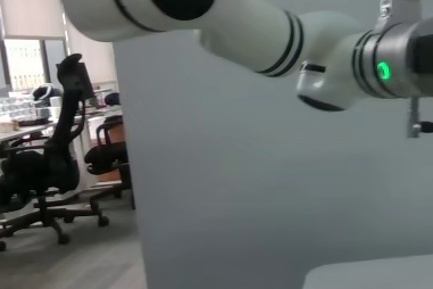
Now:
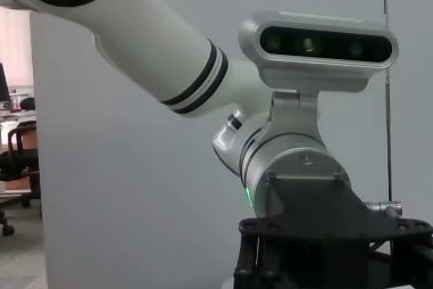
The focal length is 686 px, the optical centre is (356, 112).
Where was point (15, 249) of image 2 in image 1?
[111, 239]
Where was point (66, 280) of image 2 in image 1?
[163, 275]
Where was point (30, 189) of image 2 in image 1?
[120, 180]
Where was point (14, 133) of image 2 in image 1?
[101, 129]
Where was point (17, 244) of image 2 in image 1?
[112, 233]
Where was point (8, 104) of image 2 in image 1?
[93, 100]
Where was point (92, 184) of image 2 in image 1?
[180, 186]
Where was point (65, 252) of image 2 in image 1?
[160, 249]
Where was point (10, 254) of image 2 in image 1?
[107, 243]
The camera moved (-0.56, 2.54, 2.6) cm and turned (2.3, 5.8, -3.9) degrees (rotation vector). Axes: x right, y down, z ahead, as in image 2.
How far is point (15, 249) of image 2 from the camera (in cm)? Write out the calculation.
In image 1: (111, 239)
Lens distortion: too large to triangulate
Estimated depth ~ 320.9 cm
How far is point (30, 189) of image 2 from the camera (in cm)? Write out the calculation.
In image 1: (120, 180)
Lens distortion: small
Corrected for the turn = (120, 180) rotated by (-2.3, -5.8, 3.9) degrees = (33, 192)
Parallax in x = 33 - 30 = 3 px, too small to triangulate
Estimated depth ~ 404.1 cm
